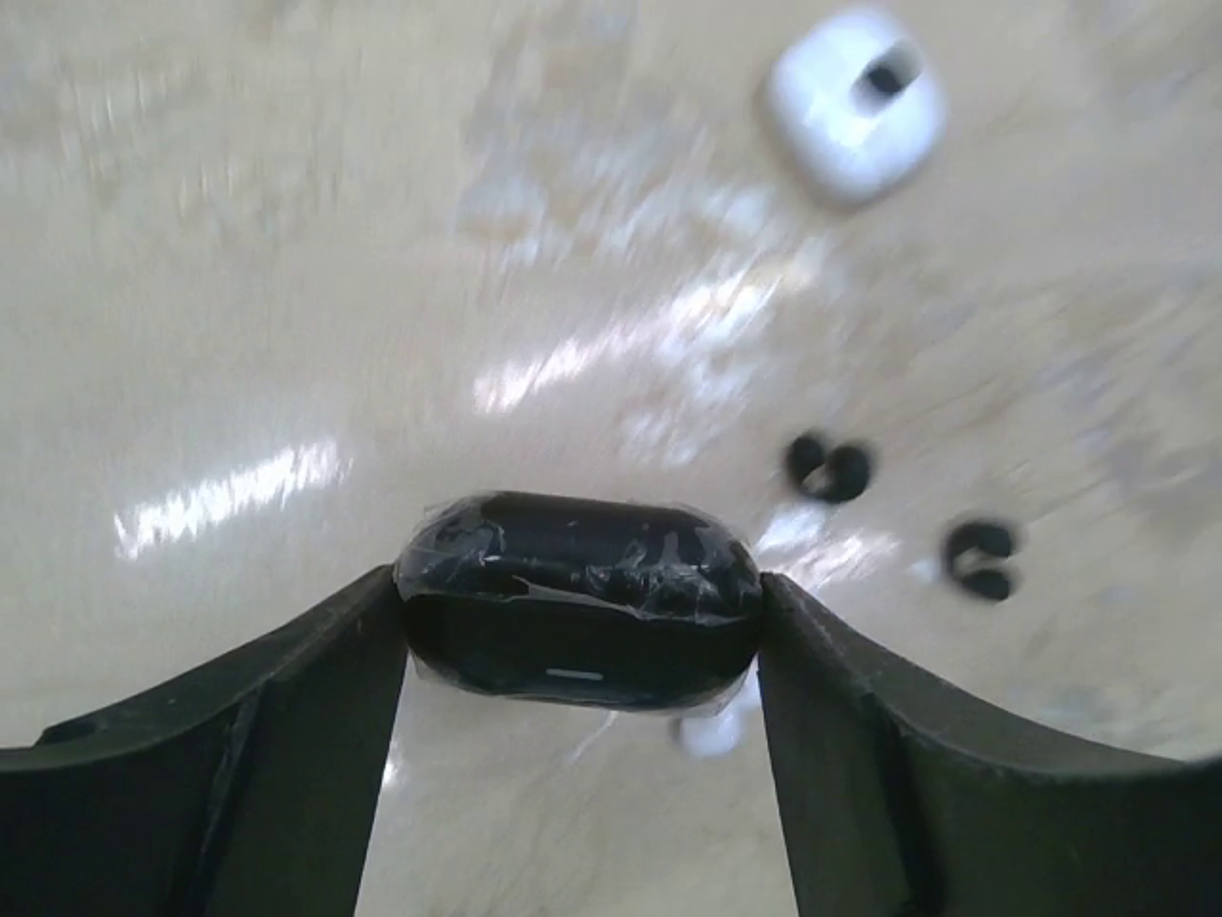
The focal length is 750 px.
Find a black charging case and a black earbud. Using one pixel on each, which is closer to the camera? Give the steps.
Black charging case: pixel (621, 606), depth: about 12.5 cm
Black earbud: pixel (978, 543), depth: about 24.0 cm
Comparison: 12.5 < 24.0
Closer to the camera: black charging case
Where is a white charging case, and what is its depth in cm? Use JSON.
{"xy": [854, 94], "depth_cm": 21.9}
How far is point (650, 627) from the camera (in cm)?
12.6
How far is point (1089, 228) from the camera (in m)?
0.257
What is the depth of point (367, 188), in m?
0.221
